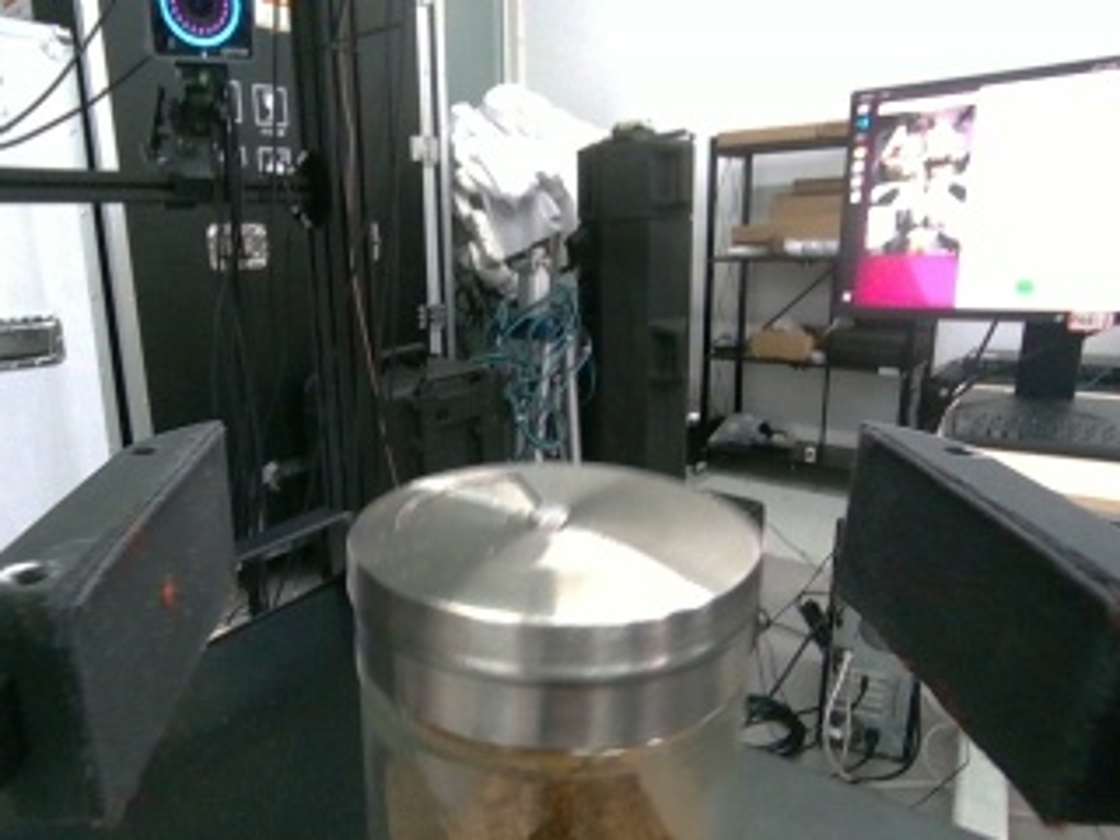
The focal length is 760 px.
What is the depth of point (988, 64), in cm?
236.1
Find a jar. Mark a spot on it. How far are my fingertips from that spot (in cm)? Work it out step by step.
Where the fingertips would meet: at (524, 463), depth ≈ 11.2 cm
Jar: at (554, 579), depth ≈ 7.9 cm
Forward = object depth − fingertip depth = 7.9 − 11.2 = -3.3 cm
Right of the fingertips ≈ 0.0 cm
Down from the fingertips ≈ 1.0 cm
Total distance = √(forward² + right² + down²) = √((-3.3)² + 0.0² + 1.0²) = 3.4 cm
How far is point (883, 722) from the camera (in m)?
1.364
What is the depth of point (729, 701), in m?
0.083
